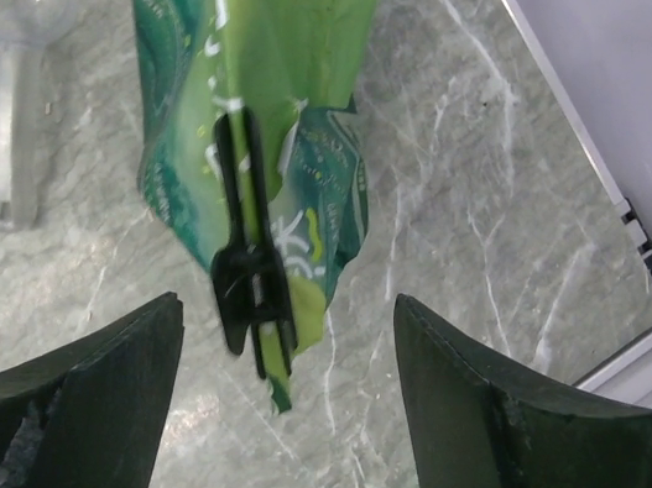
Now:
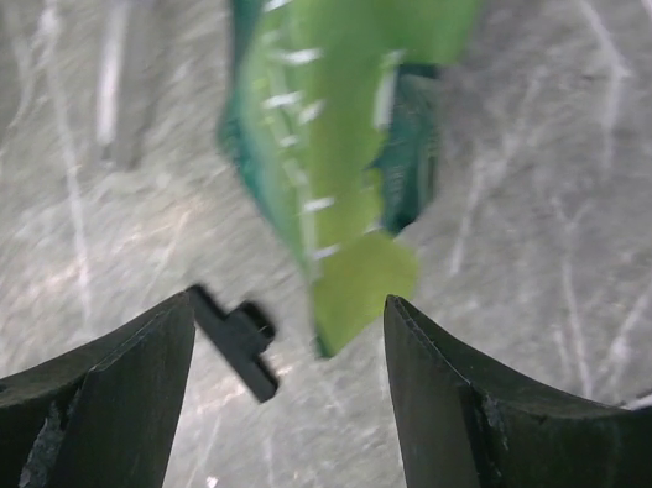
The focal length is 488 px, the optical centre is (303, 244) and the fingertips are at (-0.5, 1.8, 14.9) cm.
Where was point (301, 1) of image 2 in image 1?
[233, 47]
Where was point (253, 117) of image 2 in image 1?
[185, 166]
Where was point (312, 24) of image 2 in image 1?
[240, 70]
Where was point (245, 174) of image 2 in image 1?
[177, 225]
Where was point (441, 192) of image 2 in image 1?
[370, 222]
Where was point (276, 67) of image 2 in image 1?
[217, 114]
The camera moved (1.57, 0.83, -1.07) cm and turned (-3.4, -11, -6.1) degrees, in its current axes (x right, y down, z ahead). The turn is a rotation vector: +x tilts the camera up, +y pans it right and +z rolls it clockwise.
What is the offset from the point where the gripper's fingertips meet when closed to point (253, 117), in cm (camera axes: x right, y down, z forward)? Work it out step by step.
Same point in image 1: (185, 166)
Lens distortion: small
Without the rotation = (185, 166) rotated by (3.4, 11, 6.1) degrees = (290, 131)
Disparity in x = 290 - 253 = 37 px
Pixels from centre = 290 - 303 = -13 px
Depth = (focal length * move right - pixels from centre * move ahead) / disparity = (488 * 1.57 - (-13) * (-1.07)) / 37 = (766.16 - 13.91) / 37 = 752.25 / 37 = 20.3 cm
Right of the camera = (x - centre x) * depth / focal length = (253 - 303) * 20.3 / 488 = -2.1 cm
Down from the camera = (y - centre y) * depth / focal length = (117 - 244) * 20.3 / 488 = -5.3 cm
From the fingertips = (right, down, depth) - fingertips = (-2.1, -5.3, 20.3) - (-0.5, 1.8, 14.9) = (-1.6, -7.1, 5.4) cm
If I closed now, would that point be between the fingertips? no
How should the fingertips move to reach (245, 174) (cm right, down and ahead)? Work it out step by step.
Same point in image 1: (177, 225)
Lens distortion: small
Without the rotation = (177, 225) rotated by (3.4, 11, 6.1) degrees = (277, 189)
Disparity in x = 277 - 245 = 32 px
Pixels from centre = 277 - 303 = -26 px
Depth = (focal length * move right - pixels from centre * move ahead) / disparity = (488 * 1.57 - (-26) * (-1.07)) / 32 = (766.16 - 27.82) / 32 = 738.34 / 32 = 23.1 cm
Right of the camera = (x - centre x) * depth / focal length = (245 - 303) * 23.1 / 488 = -2.7 cm
Down from the camera = (y - centre y) * depth / focal length = (174 - 244) * 23.1 / 488 = -3.3 cm
From the fingertips = (right, down, depth) - fingertips = (-2.7, -3.3, 23.1) - (-0.5, 1.8, 14.9) = (-2.2, -5.1, 8.2) cm
If I closed now, would that point be between the fingertips? no
